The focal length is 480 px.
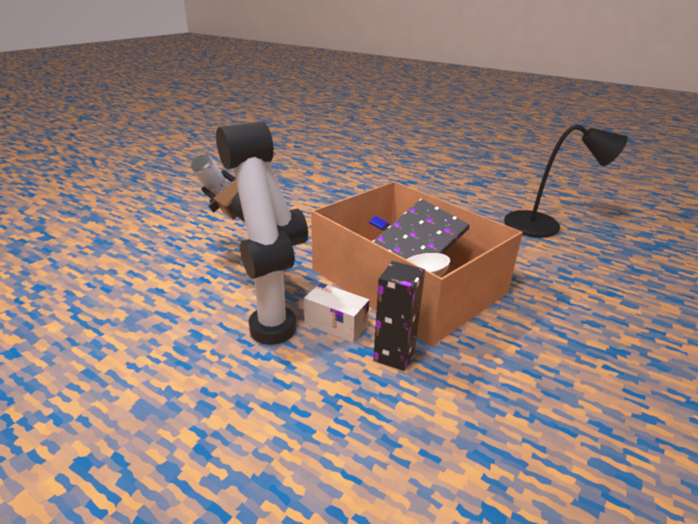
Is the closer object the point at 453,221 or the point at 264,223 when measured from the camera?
the point at 264,223

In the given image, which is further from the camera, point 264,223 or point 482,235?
point 482,235

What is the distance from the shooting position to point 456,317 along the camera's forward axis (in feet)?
3.392

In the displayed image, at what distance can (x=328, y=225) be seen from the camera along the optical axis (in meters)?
1.133

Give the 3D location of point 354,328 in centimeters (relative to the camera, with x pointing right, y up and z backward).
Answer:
(1.2, -13.9, -99.4)

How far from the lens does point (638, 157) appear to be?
2090 millimetres

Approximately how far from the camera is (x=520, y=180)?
1.829 metres

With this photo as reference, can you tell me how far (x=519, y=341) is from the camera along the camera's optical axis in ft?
3.375

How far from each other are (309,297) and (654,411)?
2.266 feet

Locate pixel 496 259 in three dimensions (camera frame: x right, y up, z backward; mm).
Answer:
(325, 5, -1054)

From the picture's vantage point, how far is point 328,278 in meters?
1.211

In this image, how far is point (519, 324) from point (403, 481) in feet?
1.622

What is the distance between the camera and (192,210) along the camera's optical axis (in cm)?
153.8

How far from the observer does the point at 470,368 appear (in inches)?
37.59

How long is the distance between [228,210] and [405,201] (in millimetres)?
504

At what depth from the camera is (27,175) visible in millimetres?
1765

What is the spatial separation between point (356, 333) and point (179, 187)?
1.016 m

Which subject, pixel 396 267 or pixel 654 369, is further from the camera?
pixel 654 369

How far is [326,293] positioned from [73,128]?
1895 mm

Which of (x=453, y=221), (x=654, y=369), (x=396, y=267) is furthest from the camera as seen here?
(x=453, y=221)

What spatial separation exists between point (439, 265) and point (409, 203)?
0.304m

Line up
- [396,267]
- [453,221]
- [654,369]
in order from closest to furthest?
1. [396,267]
2. [654,369]
3. [453,221]

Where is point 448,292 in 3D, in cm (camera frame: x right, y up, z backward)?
(20.1, -6.1, -96.0)
